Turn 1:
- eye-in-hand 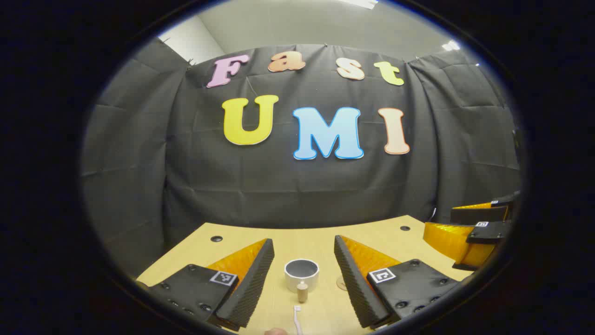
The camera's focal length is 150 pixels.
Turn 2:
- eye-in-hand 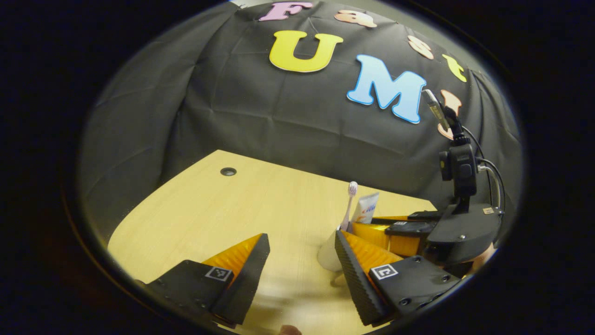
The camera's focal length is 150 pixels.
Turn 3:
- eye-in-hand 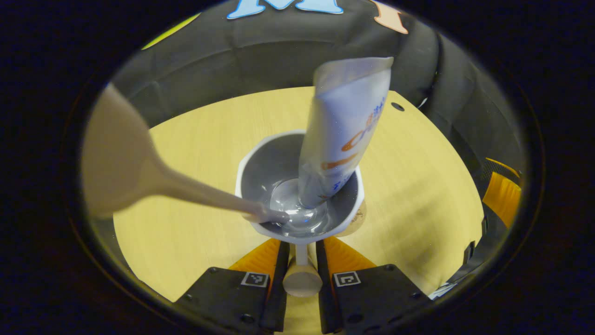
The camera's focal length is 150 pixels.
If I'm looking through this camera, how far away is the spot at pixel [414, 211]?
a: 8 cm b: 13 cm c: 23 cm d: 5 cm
c
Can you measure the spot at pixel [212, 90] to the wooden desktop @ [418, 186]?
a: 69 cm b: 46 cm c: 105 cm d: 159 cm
a
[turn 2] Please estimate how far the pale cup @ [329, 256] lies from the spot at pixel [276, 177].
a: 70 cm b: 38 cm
b
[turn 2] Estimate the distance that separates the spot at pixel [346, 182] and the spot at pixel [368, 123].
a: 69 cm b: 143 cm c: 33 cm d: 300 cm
c
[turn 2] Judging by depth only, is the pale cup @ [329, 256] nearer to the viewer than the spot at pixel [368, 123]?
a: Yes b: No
a
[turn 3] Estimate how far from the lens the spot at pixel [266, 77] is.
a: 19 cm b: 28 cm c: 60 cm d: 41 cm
d
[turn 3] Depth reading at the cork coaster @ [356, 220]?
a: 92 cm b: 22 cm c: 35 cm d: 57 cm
b
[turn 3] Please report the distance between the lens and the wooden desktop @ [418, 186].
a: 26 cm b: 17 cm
a
